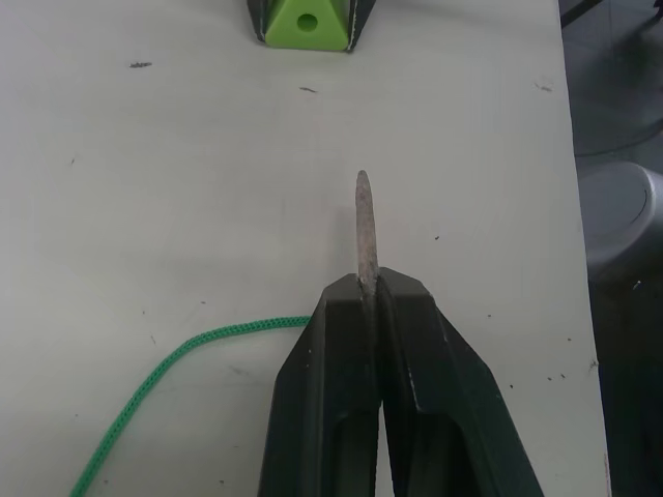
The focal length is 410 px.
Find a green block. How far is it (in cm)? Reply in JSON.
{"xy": [312, 25], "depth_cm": 15.5}
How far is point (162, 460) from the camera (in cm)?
9.4
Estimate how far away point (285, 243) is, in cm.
12.1
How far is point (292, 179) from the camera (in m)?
0.132
